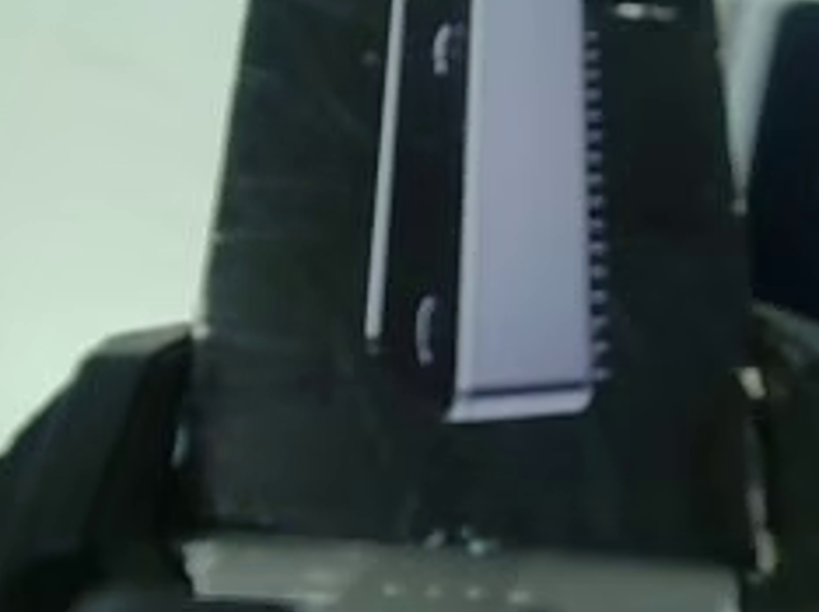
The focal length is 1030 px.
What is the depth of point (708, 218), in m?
0.109
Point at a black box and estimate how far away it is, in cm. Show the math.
Location: (484, 292)
Edges: (233, 130), (726, 160)
Apparent size = √((726 − 233)² + (160 − 130)²) = 494 px
Actual size ≈ 5.3 cm
Depth = focal length × actual size ÷ apparent size = 1030 × 5.3 ÷ 494 = 11.1 cm
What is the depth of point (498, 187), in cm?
10.9
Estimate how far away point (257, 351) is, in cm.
10.0
